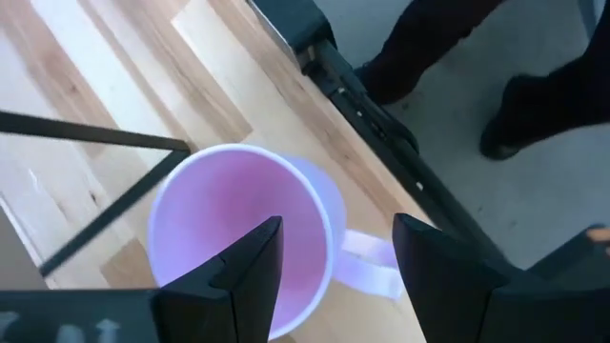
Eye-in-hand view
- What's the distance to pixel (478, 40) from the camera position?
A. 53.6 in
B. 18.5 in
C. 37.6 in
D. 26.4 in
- C. 37.6 in
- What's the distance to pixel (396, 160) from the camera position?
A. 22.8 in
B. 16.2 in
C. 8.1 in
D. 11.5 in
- C. 8.1 in
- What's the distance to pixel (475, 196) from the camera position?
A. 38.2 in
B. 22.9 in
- A. 38.2 in
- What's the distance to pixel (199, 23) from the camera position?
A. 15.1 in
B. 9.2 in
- B. 9.2 in
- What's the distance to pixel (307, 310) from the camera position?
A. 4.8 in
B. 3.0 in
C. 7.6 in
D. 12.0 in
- A. 4.8 in
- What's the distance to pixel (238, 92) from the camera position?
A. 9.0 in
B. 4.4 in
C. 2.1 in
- A. 9.0 in
